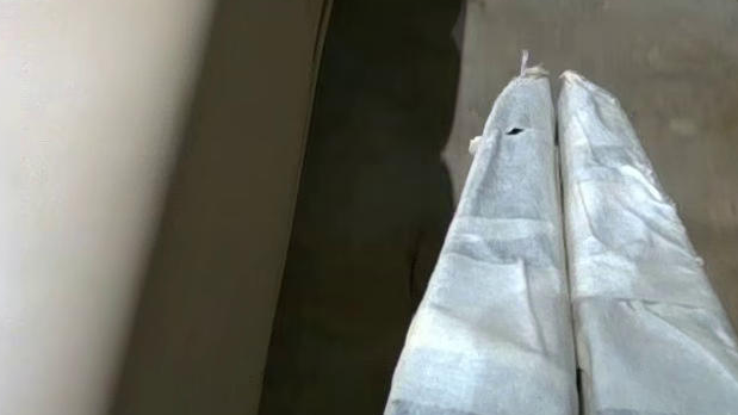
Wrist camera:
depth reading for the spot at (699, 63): 802 millimetres
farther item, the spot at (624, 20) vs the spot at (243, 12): The spot at (624, 20)
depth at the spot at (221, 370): 429 millimetres
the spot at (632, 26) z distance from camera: 831 millimetres
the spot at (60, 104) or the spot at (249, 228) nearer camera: The spot at (60, 104)
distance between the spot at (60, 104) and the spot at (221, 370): 166 millimetres
